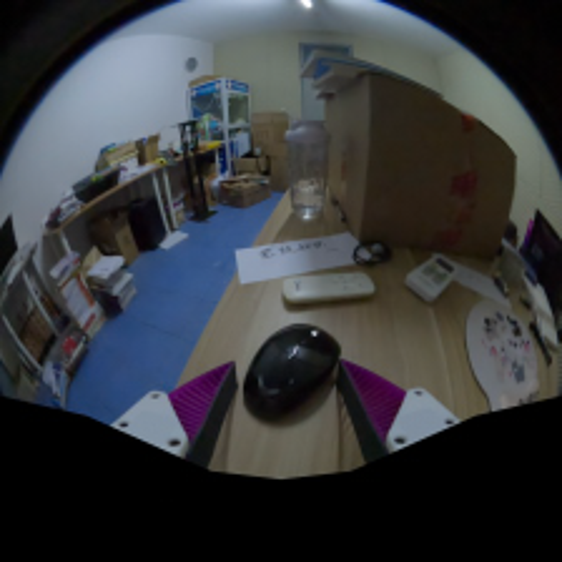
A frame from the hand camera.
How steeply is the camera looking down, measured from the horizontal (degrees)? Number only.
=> 40
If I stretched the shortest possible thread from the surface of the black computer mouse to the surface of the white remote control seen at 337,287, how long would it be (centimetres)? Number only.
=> 6.7
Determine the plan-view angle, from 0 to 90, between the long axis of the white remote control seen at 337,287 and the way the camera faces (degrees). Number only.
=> 89
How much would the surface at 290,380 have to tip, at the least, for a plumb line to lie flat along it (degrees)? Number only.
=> 61
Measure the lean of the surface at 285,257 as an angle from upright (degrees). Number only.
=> 89
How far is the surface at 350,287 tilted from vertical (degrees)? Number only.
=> 88
